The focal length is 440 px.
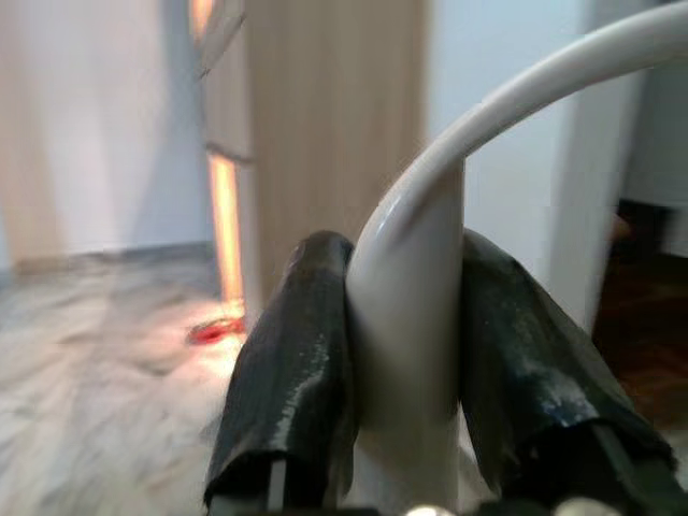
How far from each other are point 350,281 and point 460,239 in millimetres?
19

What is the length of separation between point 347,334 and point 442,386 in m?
0.020

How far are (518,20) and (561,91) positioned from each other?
3.068 ft

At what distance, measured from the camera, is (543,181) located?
82.8 centimetres

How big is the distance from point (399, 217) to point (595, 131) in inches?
35.03

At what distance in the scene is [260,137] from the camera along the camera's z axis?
0.982 meters

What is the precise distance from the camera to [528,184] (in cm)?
85.3

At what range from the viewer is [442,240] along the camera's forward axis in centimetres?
6.5

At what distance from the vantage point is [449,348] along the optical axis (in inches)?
2.89

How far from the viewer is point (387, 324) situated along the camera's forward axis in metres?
0.068

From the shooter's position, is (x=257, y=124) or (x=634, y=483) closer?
(x=634, y=483)

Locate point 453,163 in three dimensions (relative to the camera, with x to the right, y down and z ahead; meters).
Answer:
(0.016, -0.013, 0.063)

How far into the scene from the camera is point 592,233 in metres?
0.850

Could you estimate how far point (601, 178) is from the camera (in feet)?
2.709

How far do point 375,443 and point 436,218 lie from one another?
40mm

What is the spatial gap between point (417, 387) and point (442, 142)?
1.56 inches

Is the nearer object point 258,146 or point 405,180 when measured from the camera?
point 405,180

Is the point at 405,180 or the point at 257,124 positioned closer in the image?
the point at 405,180

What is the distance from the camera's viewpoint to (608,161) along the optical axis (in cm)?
82.1

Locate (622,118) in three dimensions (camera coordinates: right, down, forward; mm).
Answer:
(522, -249, 809)

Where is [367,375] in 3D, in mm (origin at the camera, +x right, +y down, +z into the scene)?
(4, 20, 71)
